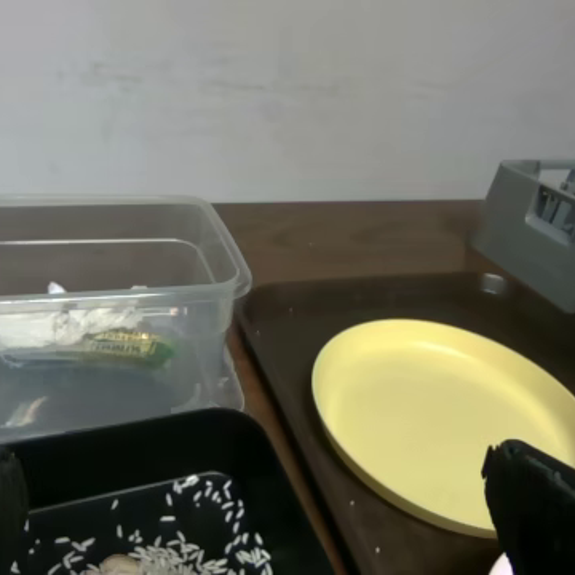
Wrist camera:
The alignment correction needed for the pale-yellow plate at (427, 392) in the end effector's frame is 125mm to the right and 156mm down.
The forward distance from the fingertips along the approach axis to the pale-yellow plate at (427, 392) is 228mm.
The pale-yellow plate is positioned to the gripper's right.
